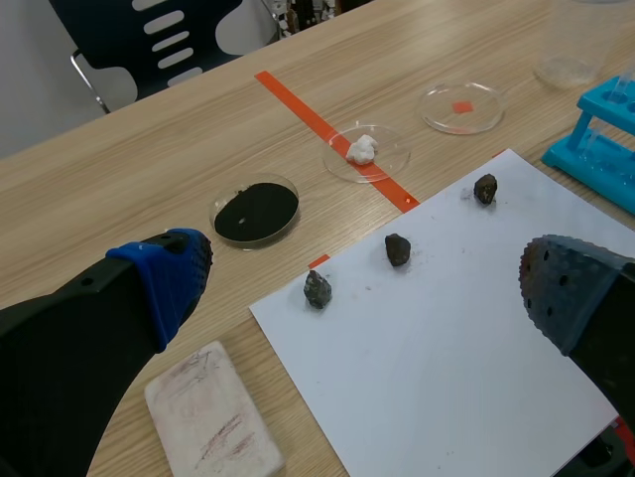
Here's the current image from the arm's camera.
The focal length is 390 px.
what is the distance from camera to pixel column 205, row 292 minus the distance to pixel column 312, row 378
No need to be exact. Roughly 0.05 metres.
which one closer to camera, pixel column 308, row 154 or pixel column 279, row 227? Pixel column 279, row 227 is the nearer one.
For pixel column 242, row 193 and pixel column 393, row 264, whose distance to the camera is larger? Pixel column 242, row 193 lies farther out.
the depth at pixel column 176, row 139? No need to be exact. Close to 0.47 metres.
I'm wondering how far pixel column 176, row 139 is from pixel column 205, row 292. No need to be exact. I get 0.23 metres.
Pixel column 242, row 193 from pixel column 308, row 154, distance? No need to be exact. Roughly 0.08 metres in a straight line.
Could you work out the distance between pixel column 312, row 378 and pixel column 393, row 264? No need to be exact. Looks like 0.11 metres.
